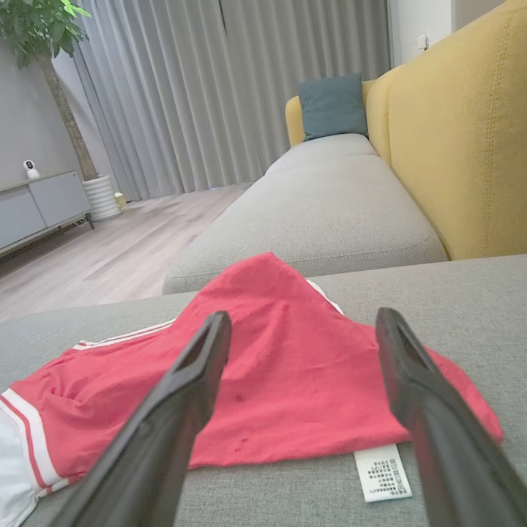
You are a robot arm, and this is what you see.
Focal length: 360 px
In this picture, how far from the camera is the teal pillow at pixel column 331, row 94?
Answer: about 2.55 meters
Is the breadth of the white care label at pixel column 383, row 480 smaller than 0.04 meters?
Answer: yep
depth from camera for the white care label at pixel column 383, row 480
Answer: about 0.20 meters
